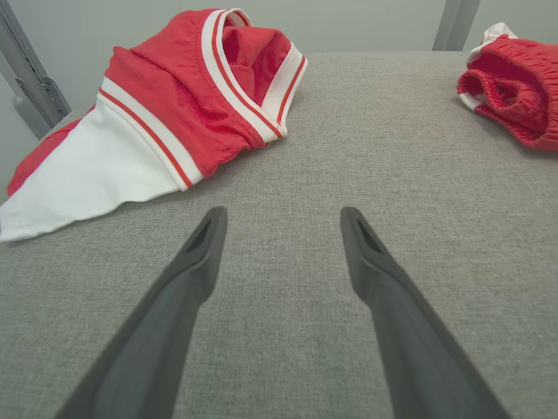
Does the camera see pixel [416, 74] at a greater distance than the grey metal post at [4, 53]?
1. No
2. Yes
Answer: 1. No
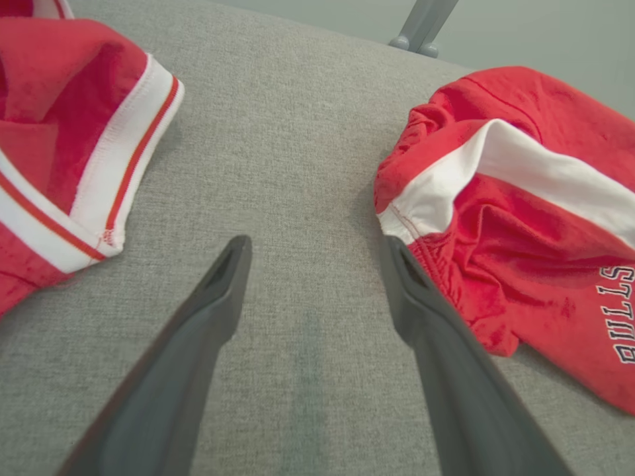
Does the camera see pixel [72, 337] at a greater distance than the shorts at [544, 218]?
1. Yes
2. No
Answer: 2. No
